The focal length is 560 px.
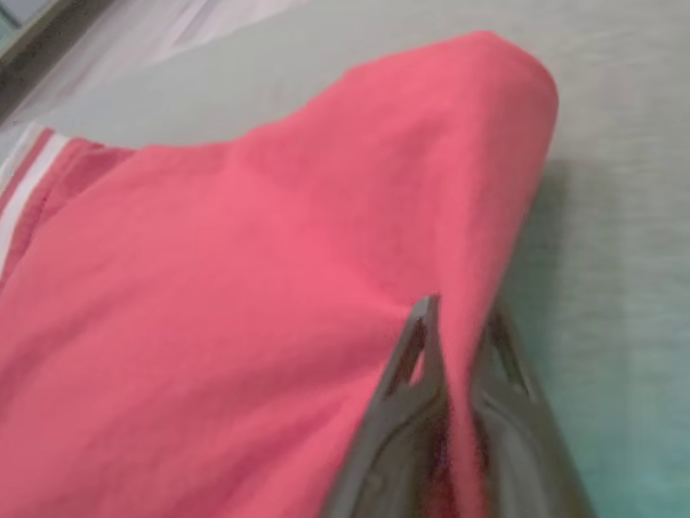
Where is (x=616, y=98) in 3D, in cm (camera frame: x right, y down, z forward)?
(7.1, -4.2, 13.9)

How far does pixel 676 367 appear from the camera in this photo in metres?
0.093

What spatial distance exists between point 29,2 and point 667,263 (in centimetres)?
259.2

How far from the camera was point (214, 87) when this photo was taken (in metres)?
0.292

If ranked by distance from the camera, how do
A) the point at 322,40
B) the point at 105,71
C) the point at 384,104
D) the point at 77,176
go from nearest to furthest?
the point at 384,104 → the point at 77,176 → the point at 322,40 → the point at 105,71

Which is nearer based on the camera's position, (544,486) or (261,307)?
(544,486)

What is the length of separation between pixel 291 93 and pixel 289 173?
0.302ft

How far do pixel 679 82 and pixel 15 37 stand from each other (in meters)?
2.485

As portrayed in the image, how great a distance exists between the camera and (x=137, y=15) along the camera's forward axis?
220.8 centimetres

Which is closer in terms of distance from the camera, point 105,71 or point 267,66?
point 267,66

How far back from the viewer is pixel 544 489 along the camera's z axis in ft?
0.205

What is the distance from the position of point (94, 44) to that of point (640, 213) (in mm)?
2433

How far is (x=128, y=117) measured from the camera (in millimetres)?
327

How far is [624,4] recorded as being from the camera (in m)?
0.163

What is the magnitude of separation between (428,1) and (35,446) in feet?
0.676

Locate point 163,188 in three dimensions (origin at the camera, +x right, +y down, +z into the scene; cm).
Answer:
(-5.7, -2.3, 19.6)

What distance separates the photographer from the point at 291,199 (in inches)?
6.07

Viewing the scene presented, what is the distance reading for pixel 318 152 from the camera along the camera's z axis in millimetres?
147

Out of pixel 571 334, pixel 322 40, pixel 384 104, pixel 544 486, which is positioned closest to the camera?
pixel 544 486

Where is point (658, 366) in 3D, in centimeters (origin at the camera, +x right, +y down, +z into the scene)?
(5.7, 2.0, 9.5)

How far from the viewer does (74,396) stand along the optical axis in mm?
149

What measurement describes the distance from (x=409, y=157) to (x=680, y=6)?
0.100m

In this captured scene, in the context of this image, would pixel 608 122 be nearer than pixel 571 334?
No
